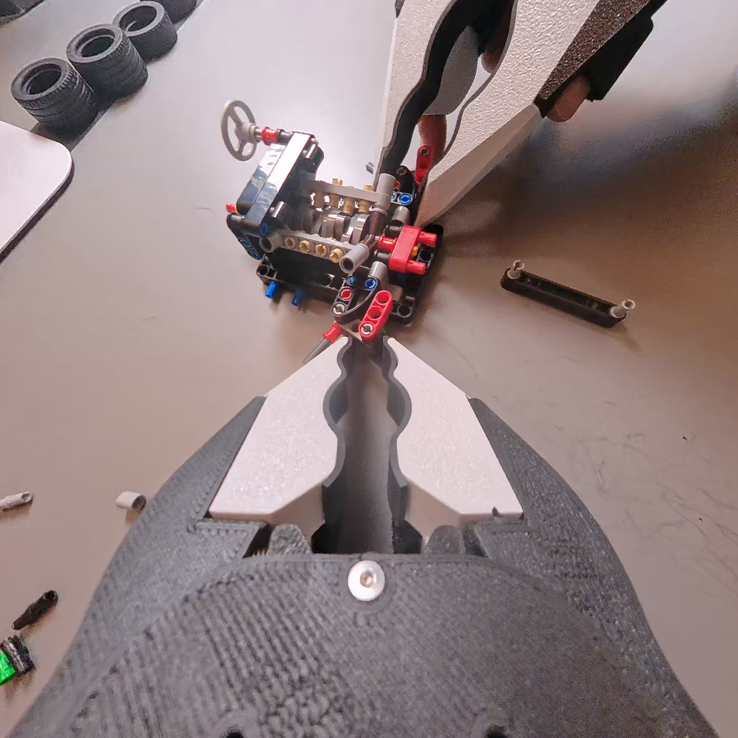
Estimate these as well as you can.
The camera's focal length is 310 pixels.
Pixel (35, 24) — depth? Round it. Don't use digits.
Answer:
Eleven inches.
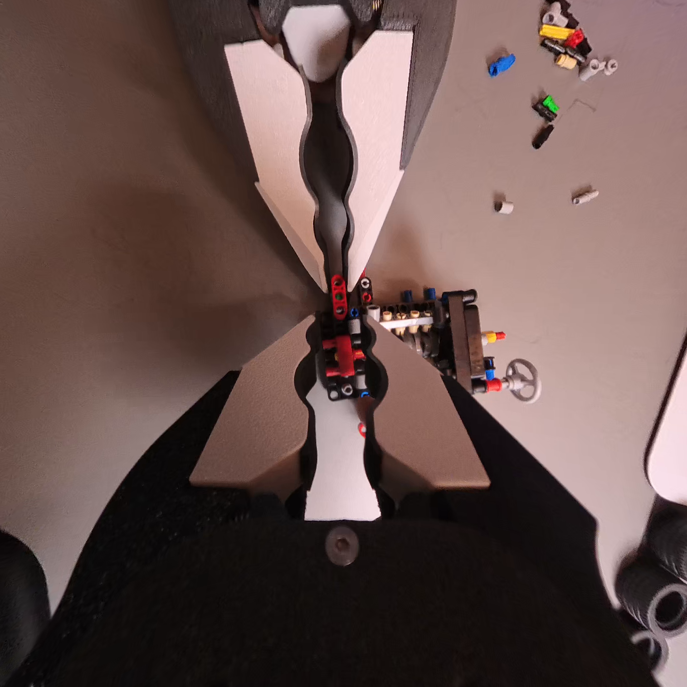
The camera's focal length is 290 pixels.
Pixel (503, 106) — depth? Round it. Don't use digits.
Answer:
Eight inches.
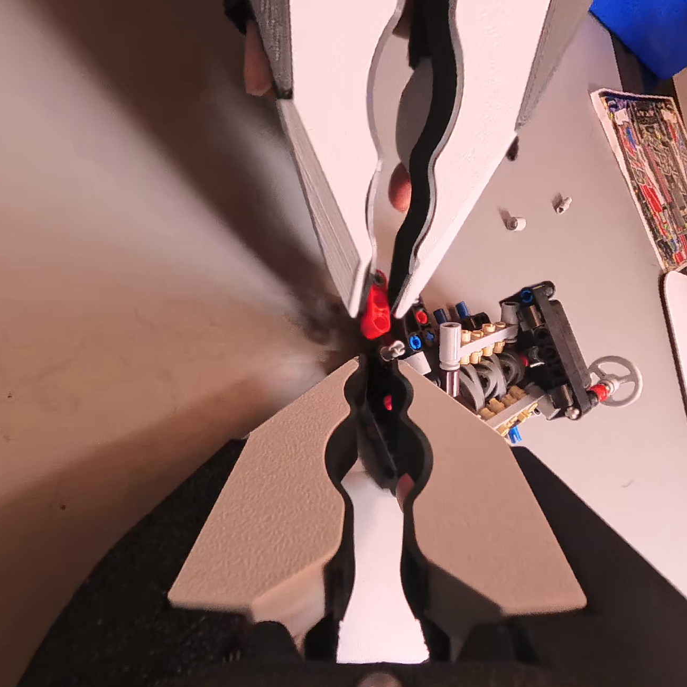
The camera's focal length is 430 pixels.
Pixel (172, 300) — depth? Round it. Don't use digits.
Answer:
Six inches.
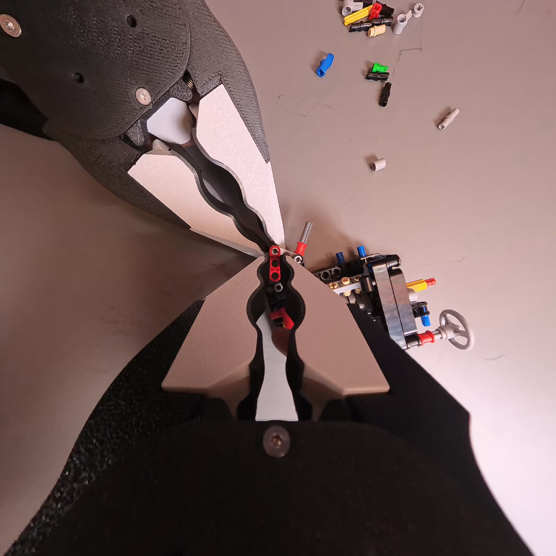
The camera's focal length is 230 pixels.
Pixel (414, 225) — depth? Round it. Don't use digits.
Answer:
Seven inches.
